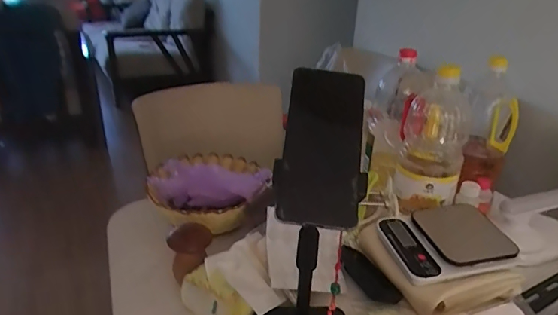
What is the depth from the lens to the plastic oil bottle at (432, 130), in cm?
73.5
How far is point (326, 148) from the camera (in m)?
0.41
